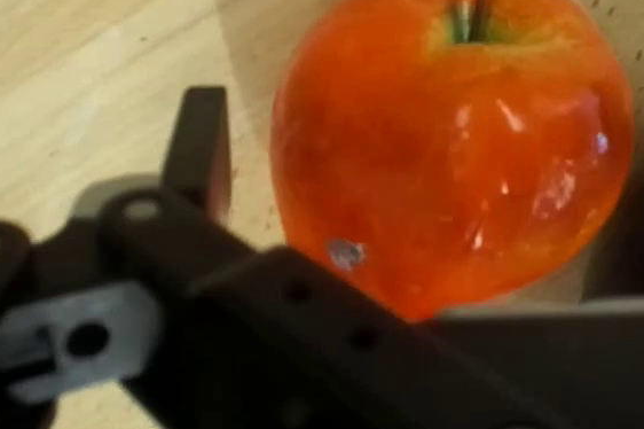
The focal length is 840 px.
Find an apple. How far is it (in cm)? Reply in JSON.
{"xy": [450, 126], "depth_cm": 14.5}
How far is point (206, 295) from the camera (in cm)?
9.0
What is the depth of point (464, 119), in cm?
14.4
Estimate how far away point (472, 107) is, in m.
0.14
